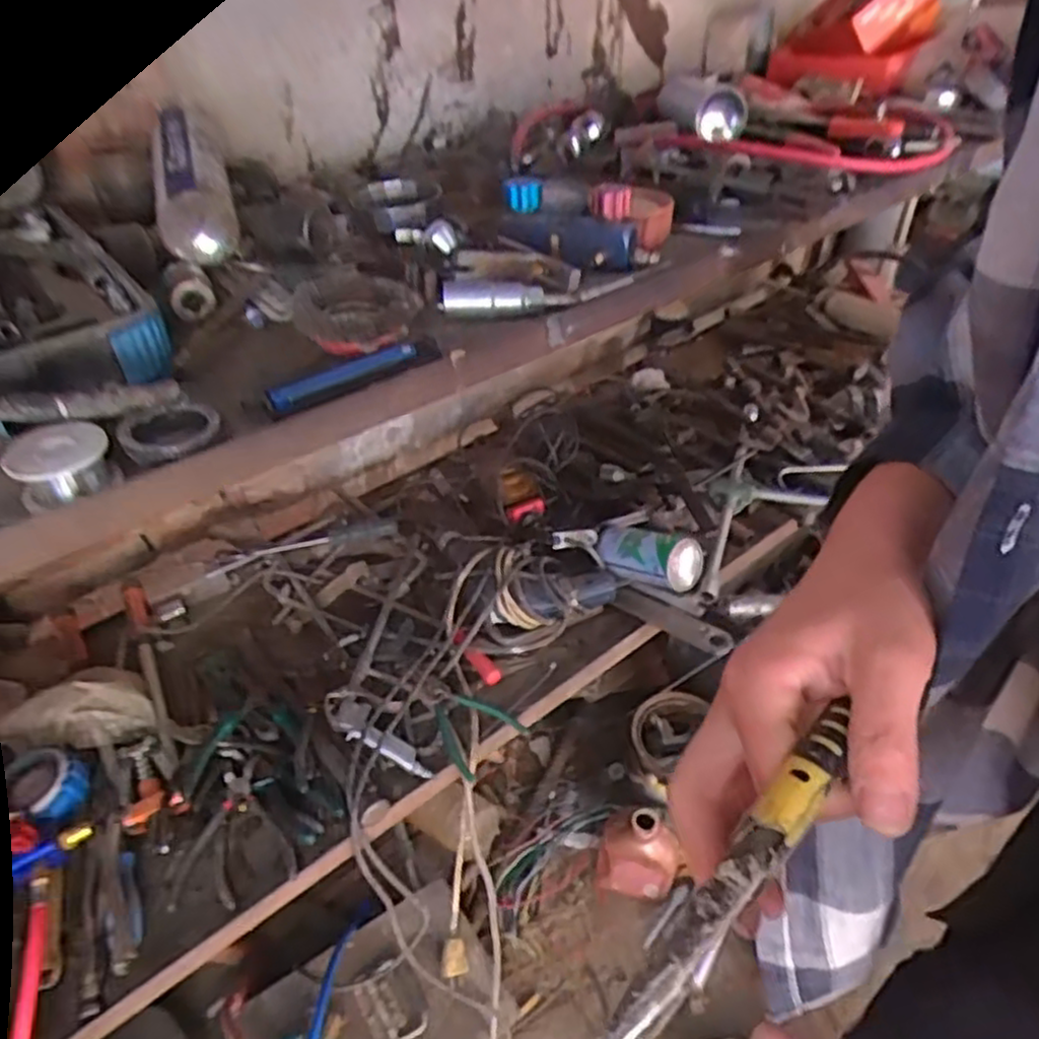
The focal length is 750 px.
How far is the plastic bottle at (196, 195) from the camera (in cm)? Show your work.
Edge pixels: (171, 104), (210, 266)
Actual size across the view ~ 14.5 cm
Size in the image = sqrt((210 - 171)**2 + (266 - 104)**2) = 167 px
Distance from the camera = focal length * actual size / size in the image = 750 * 14.5 / 167 = 65.1 cm
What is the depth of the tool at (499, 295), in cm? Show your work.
Edge pixels: (441, 297), (544, 297)
Actual size across the view ~ 7.9 cm
Size in the image = 544 - 441 = 103 px
Distance from the camera = focal length * actual size / size in the image = 750 * 7.9 / 103 = 57.5 cm
